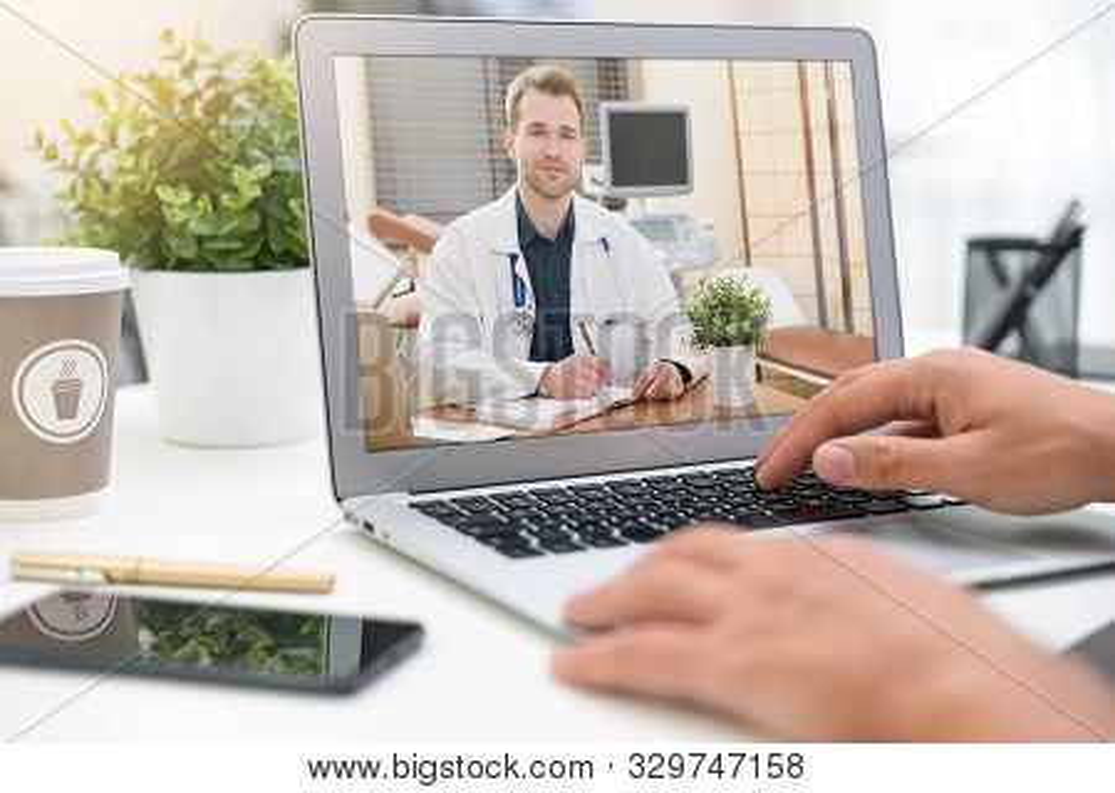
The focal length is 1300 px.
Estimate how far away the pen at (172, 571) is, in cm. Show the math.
Opposite edges: (10, 565), (334, 581)
Physical span parallel to the image plane ≈ 16.0 cm
Span in the image = √((334 − 10)² + (581 − 565)²) = 324 px
Depth = focal length × physical span / span in the image = 1300 × 16.0 / 324 = 64.2 cm
